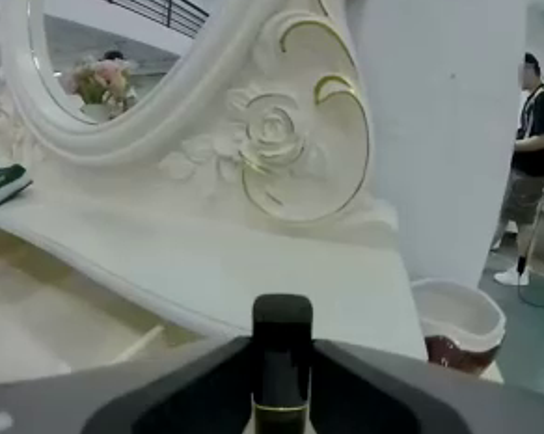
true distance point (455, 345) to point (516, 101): 0.230 m
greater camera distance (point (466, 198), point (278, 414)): point (466, 198)
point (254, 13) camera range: 0.207 m
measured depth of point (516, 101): 0.202 m
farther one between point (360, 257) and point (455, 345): point (360, 257)
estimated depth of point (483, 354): 0.169 m
